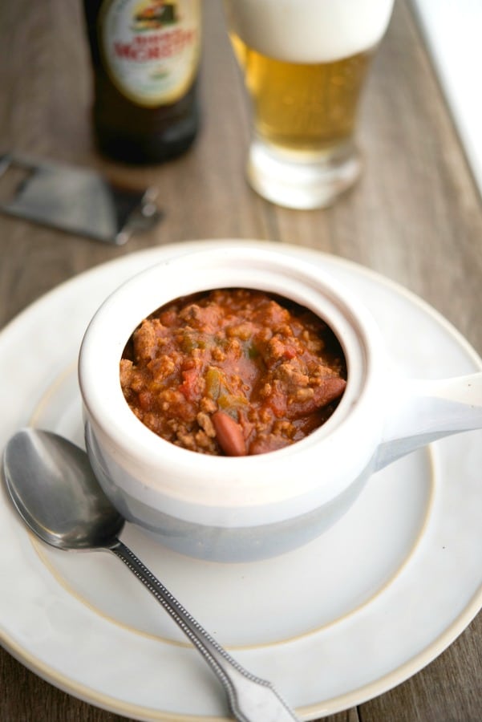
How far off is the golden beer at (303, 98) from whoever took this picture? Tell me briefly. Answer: 65.4 centimetres.
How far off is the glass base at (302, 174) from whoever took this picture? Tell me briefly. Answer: 69.7 centimetres.
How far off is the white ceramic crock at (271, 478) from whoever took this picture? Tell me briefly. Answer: 44.4 centimetres.
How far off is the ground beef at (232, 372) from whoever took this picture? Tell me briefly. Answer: 48.2 centimetres.
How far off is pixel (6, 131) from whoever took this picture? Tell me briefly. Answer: 74.6 centimetres.
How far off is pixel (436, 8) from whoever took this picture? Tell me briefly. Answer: 81.2 centimetres.
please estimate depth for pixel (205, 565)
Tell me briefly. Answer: The depth is 48.9 centimetres.
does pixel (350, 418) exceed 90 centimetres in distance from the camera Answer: No
